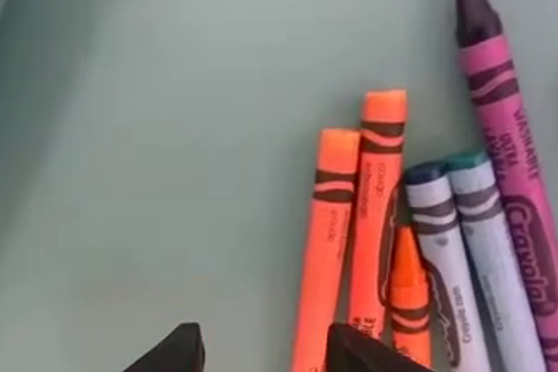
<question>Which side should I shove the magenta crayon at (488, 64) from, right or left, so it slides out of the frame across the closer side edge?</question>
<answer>Left</answer>
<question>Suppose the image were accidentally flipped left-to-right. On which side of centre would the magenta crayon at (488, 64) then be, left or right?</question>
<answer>Left</answer>
